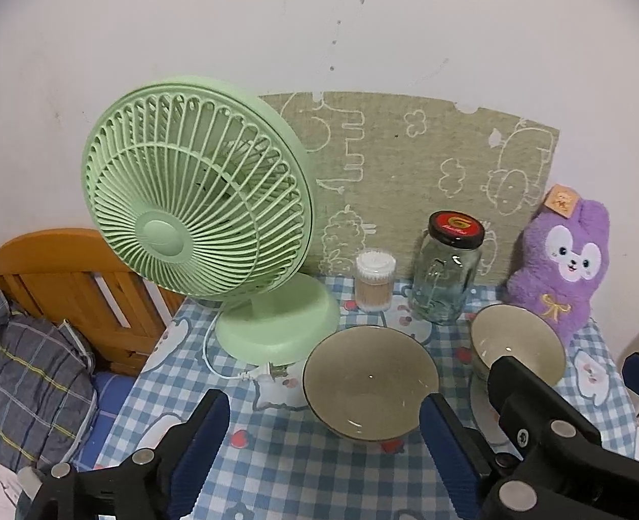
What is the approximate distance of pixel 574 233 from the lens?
1.006 ft

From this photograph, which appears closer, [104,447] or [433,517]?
[433,517]

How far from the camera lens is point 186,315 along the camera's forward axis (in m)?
0.44

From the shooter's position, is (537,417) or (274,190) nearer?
(537,417)

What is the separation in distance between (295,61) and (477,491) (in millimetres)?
412

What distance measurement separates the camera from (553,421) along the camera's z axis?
0.163 feet

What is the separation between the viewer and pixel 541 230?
0.34 m

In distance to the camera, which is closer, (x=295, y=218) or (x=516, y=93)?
(x=295, y=218)

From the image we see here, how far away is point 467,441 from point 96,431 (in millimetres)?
836

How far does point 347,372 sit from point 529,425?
25.5cm

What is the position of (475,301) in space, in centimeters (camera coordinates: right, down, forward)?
(23.8, 5.7, 43.3)

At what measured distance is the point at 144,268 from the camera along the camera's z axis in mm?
244

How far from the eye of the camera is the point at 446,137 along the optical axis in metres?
0.35

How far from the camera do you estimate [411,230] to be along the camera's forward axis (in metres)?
0.43

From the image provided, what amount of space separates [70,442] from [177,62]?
82.6 centimetres

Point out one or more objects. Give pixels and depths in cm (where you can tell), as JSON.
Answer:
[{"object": "glass jar", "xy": [449, 272]}, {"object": "purple plush", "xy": [558, 272], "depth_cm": 31.5}, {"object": "cotton swab tub", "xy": [374, 282], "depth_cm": 39.5}, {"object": "bed", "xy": [115, 397], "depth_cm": 62.1}, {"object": "green desk fan", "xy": [198, 196], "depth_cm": 18.9}]

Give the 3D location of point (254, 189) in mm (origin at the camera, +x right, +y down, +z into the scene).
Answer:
(-41, -46, 195)

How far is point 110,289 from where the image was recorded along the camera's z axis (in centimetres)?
57.1
